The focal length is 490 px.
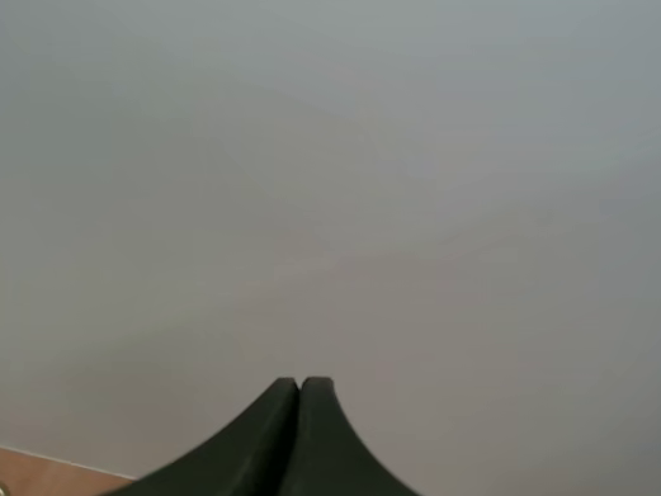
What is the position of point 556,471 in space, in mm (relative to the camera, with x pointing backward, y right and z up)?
(-443, 213, -211)

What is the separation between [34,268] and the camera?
41.7 centimetres

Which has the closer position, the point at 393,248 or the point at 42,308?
the point at 393,248

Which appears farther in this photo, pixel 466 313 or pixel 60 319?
pixel 60 319

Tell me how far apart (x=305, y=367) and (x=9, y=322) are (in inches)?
10.51

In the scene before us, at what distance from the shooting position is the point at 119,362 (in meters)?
0.452

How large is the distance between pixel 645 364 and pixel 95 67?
458mm

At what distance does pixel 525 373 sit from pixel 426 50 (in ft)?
0.871

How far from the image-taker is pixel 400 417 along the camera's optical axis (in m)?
0.437

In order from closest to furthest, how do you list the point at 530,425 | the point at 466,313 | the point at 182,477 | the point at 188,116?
the point at 182,477
the point at 188,116
the point at 466,313
the point at 530,425

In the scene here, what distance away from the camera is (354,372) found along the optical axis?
0.419 meters

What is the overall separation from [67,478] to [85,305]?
0.696 ft

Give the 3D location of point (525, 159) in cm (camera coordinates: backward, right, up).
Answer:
(-31.6, 12.8, 5.8)

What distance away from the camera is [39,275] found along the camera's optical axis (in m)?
0.420

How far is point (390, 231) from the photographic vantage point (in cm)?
35.4

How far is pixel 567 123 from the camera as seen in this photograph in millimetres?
302

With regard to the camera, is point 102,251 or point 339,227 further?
point 102,251

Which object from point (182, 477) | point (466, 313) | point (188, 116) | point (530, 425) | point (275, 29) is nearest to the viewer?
point (182, 477)

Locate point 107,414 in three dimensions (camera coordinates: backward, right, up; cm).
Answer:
(-48.4, -21.7, -16.3)

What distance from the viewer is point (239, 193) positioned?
359 millimetres

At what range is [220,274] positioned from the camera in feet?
1.289

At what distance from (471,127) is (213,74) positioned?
0.556 feet

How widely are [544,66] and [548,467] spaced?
1.174 ft
